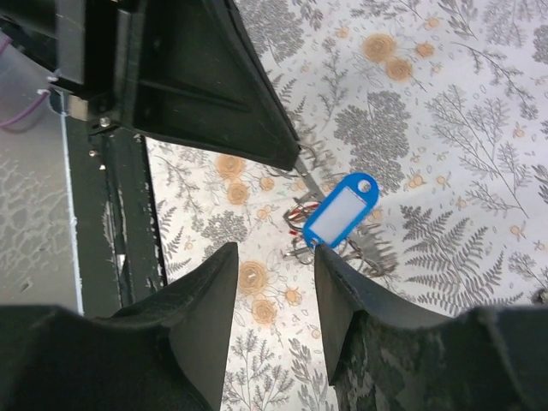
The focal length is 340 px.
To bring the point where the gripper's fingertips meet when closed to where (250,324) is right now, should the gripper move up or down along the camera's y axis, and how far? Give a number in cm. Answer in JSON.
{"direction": "down", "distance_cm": 11.5}

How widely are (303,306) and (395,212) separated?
0.147 metres

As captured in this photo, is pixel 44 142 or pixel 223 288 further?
pixel 44 142

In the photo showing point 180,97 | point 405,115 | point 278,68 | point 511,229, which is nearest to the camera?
point 180,97

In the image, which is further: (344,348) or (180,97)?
(180,97)

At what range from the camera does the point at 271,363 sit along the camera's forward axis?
0.375 metres

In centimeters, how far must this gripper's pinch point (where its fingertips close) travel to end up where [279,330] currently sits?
26.0

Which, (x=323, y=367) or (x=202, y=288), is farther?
(x=323, y=367)

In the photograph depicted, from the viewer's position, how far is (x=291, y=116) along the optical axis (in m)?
0.428

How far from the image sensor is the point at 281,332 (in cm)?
37.9

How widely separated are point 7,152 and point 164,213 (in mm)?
310

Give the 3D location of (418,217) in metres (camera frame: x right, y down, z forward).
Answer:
(0.156, 0.008, 0.369)

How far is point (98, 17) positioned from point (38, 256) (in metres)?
0.465

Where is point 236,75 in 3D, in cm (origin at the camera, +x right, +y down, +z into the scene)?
(-1.8, -5.9, 14.6)

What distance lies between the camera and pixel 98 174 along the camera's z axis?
0.477 m

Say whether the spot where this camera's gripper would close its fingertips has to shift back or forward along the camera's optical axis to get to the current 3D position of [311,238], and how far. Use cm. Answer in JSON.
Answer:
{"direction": "forward", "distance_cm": 2.4}

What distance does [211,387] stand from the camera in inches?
3.63

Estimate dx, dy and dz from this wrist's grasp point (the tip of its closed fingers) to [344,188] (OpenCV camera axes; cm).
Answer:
(3.6, -2.9, 2.5)

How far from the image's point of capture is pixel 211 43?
0.458 ft

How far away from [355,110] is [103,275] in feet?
1.280

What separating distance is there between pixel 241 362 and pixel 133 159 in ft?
1.009

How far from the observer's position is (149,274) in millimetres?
431

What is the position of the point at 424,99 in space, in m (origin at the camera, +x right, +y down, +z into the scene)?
(0.174, -0.129, 0.393)

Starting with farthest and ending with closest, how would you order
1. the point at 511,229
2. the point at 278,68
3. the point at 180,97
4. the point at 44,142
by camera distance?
the point at 44,142
the point at 278,68
the point at 511,229
the point at 180,97

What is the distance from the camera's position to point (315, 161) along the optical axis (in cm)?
40.9

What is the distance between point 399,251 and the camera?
36.7 cm

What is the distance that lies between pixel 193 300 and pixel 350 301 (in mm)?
39
